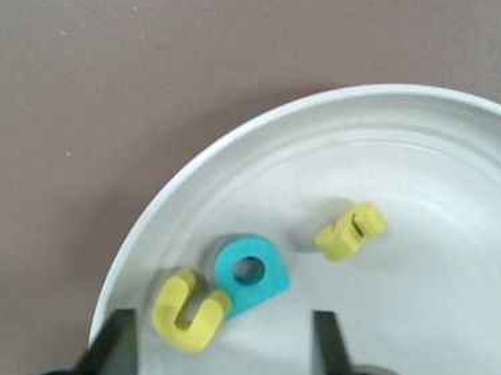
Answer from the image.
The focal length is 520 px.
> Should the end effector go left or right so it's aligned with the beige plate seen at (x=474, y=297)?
Right
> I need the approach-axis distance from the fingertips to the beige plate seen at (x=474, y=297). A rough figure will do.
41 millimetres
